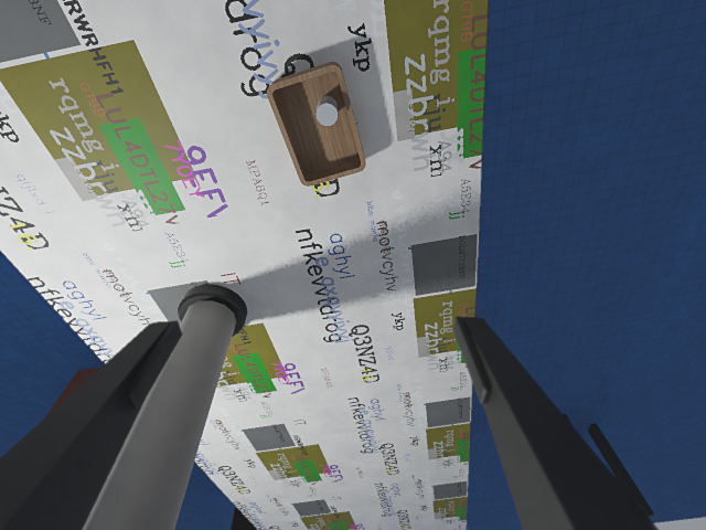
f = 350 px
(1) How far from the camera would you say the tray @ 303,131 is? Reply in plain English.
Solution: As far as I can tell, the tray @ 303,131 is 363 mm from the camera.
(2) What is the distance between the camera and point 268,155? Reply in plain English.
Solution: As far as I can tell, point 268,155 is 378 mm from the camera.
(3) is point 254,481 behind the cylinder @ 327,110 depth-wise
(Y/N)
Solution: Y
